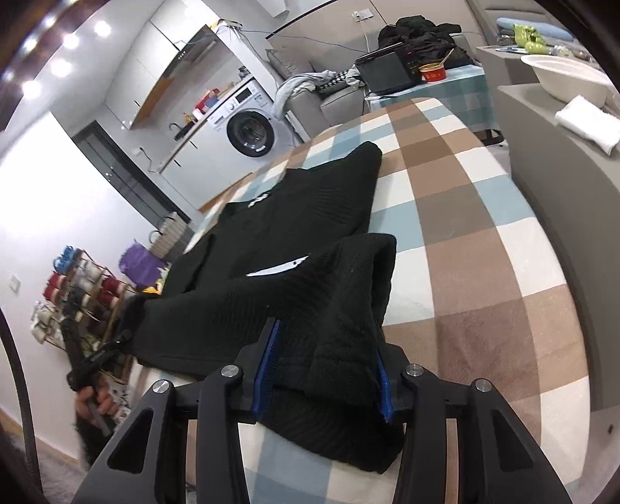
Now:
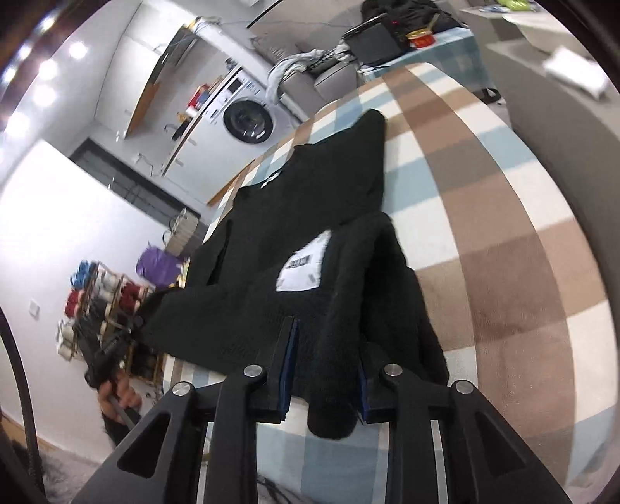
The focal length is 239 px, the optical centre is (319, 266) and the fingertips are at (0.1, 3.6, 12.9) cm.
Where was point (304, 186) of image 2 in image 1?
[290, 212]
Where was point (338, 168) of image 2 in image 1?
[325, 200]
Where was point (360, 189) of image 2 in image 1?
[343, 228]
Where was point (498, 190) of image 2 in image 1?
[488, 247]
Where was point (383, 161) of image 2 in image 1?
[373, 199]
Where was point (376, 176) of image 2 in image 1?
[362, 215]
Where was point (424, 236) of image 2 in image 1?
[400, 288]
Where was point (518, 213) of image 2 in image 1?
[505, 274]
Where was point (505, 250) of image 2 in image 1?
[485, 314]
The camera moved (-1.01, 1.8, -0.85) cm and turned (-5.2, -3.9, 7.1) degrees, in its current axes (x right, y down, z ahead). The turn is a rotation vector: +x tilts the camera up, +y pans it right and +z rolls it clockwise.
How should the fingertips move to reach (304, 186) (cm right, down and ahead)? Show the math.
Match in image 1: (290, 212)
Lens distortion: small
Without the rotation = (290, 212) rotated by (5.2, 3.9, -7.1) degrees = (298, 192)
Shift in x = 298 - 304 = -6 px, too small to triangulate
Depth ≈ 33.9 cm
Right of the camera ≈ -2.1 cm
Down from the camera ≈ -11.9 cm
From the fingertips = (right, down, depth) - fingertips = (-2.1, -11.9, 33.9) - (0.1, 3.6, 12.9) = (-2.2, -15.5, 21.0) cm
If I closed now, would that point be between the fingertips? no
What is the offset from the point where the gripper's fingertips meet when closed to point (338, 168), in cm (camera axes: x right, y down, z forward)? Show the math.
Match in image 1: (325, 200)
Lens distortion: small
Without the rotation = (325, 200) rotated by (5.2, 3.9, -7.1) degrees = (332, 175)
Shift in y = 175 - 168 = 7 px, too small to triangulate
Depth ≈ 30.1 cm
Right of the camera ≈ 2.6 cm
Down from the camera ≈ -13.2 cm
From the fingertips = (right, down, depth) - fingertips = (2.6, -13.2, 30.1) - (0.1, 3.6, 12.9) = (2.5, -16.8, 17.2) cm
If I closed now, would that point be between the fingertips? no
